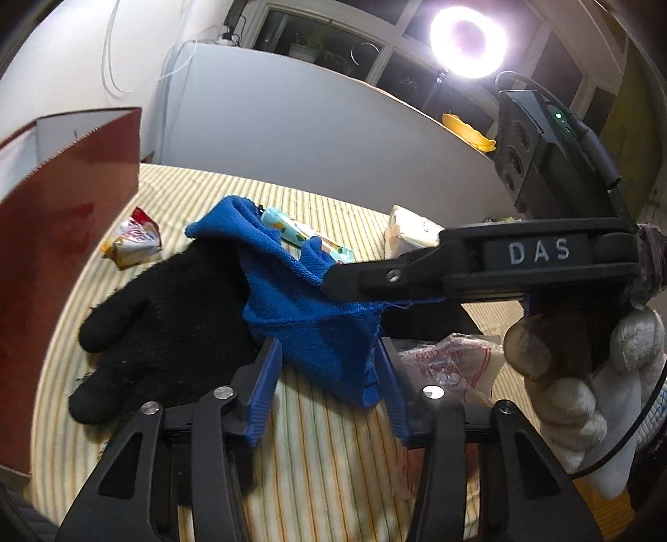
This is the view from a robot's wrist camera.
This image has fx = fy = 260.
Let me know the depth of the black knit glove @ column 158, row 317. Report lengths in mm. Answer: 126 mm
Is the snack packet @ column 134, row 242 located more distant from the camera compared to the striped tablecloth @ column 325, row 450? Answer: yes
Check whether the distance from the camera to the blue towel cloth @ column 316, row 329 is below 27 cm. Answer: yes
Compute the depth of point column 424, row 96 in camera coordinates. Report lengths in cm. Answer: 62.3 cm
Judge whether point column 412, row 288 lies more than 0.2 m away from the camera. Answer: no
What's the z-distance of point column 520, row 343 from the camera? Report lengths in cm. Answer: 9.7 cm
